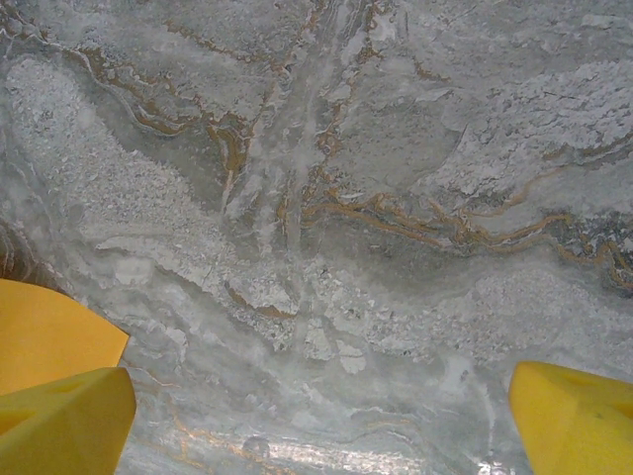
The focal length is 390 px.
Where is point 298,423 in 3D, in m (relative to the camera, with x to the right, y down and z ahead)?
(-0.010, 0.089, 0.185)

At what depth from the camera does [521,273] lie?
0.17 metres

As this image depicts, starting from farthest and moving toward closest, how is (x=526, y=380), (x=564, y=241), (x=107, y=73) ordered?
(x=107, y=73) > (x=564, y=241) > (x=526, y=380)

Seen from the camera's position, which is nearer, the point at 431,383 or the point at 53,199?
the point at 431,383

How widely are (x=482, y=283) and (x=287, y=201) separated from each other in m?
0.10

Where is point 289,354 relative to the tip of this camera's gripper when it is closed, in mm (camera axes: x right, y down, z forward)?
(-15, 21, 94)

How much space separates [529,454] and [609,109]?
14.6cm

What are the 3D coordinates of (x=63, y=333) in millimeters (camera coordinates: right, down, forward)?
(-144, 54, 216)

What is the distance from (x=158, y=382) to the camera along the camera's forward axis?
0.666ft

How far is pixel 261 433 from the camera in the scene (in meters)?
0.19

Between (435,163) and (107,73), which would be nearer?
(435,163)

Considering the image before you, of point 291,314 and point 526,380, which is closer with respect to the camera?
point 526,380

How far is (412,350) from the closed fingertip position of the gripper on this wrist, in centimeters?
9.3

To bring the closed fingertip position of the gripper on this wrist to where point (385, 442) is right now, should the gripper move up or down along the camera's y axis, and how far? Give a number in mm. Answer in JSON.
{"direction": "down", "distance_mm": 58}

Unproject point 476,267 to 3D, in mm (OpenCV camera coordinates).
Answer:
(70, 13, 169)

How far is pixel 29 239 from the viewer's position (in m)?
0.23

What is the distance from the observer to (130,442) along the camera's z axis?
8.10 inches

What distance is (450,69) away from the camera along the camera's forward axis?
0.17 metres

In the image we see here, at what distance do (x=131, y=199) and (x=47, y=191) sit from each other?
0.06m

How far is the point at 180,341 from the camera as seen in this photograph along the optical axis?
0.20 m

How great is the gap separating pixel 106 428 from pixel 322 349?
0.368 feet

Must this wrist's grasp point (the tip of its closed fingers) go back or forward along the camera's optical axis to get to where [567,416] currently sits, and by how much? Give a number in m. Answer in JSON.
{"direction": "back", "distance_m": 0.020}

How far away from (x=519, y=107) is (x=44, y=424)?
0.19 metres

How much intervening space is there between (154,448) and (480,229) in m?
0.20

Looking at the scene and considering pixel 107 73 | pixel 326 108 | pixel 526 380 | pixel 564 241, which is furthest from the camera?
pixel 107 73

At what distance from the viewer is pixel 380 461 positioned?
0.18 meters

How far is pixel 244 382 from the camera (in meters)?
0.19
